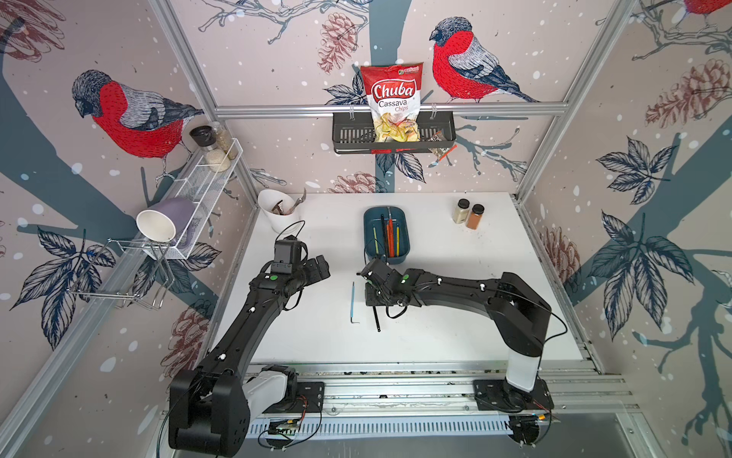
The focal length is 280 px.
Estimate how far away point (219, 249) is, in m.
1.013
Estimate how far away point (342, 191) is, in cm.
125.8
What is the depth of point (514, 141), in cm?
110.0
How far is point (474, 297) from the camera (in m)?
0.520
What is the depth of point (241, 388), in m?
0.418
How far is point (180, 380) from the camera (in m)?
0.397
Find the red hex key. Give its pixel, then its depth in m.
(391, 224), 1.107 m
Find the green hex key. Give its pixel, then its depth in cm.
(376, 236), 109.2 cm
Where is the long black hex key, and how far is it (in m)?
(382, 215), 1.133 m
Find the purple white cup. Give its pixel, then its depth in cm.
(167, 219), 61.8 cm
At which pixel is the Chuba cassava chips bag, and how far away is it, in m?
(394, 96), 0.823 m
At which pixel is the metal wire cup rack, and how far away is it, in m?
(140, 271), 0.683 m
